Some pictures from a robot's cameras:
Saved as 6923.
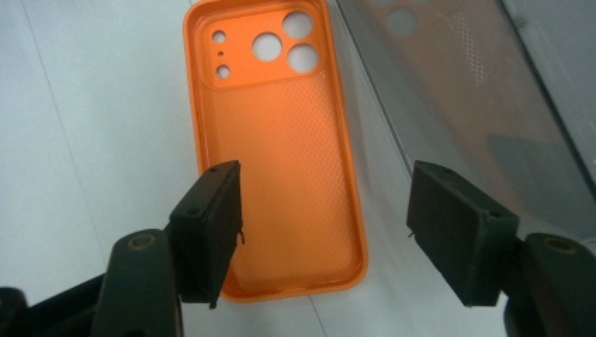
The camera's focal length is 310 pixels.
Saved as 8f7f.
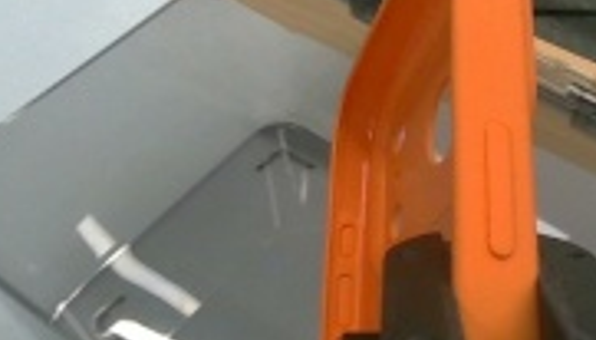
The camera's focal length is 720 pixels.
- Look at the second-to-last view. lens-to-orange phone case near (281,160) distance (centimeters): 15.6
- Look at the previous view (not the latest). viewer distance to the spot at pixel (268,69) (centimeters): 16.1
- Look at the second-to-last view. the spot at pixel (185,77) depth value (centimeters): 16.8
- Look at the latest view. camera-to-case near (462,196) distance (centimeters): 9.3
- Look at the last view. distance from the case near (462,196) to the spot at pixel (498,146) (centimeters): 1.0
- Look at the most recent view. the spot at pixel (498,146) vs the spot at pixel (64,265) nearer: spot at pixel (498,146)
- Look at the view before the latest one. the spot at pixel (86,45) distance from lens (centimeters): 17.3
